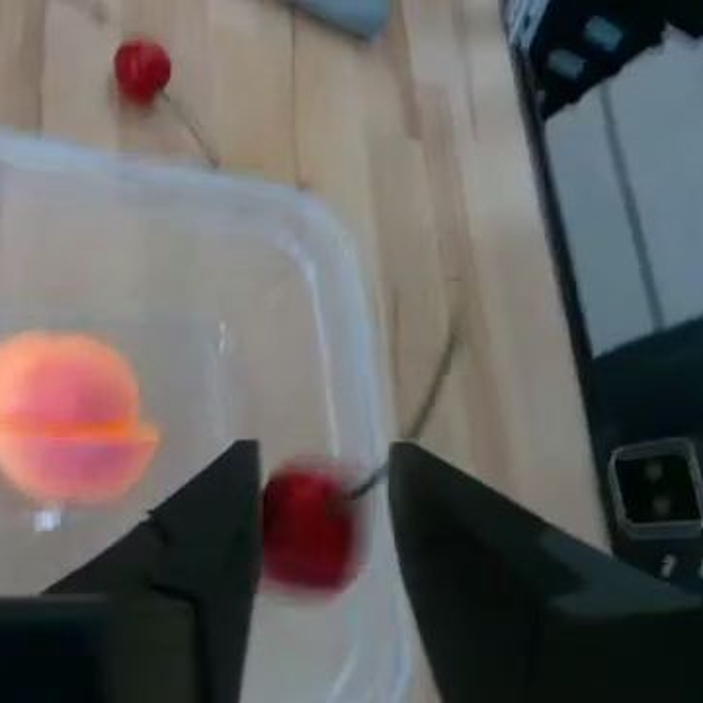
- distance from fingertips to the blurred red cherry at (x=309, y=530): 1.2 cm
